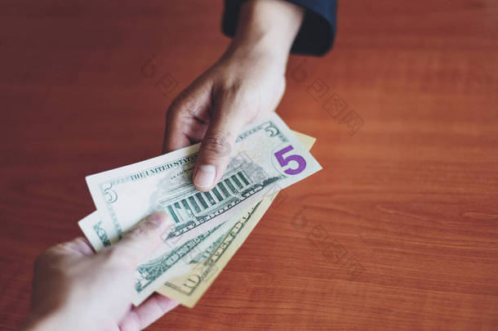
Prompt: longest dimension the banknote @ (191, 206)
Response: 153 millimetres

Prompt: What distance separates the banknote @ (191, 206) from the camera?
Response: 331 millimetres

